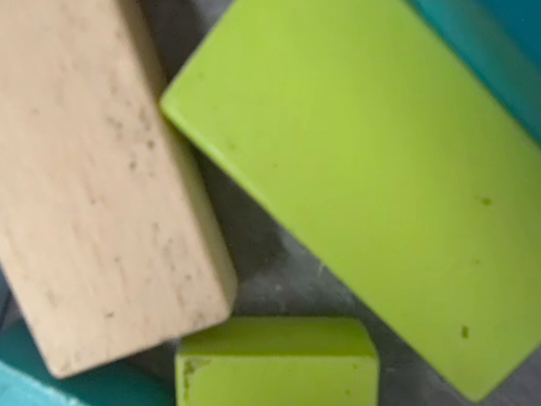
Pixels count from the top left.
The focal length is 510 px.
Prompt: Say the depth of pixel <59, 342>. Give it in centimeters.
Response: 7.4 cm

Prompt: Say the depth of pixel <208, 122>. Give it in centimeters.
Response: 6.8 cm

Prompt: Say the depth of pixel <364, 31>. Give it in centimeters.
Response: 6.5 cm

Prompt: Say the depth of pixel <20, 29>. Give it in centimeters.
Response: 6.8 cm

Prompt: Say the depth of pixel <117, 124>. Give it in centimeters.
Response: 6.9 cm

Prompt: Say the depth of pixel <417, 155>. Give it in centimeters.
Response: 6.8 cm

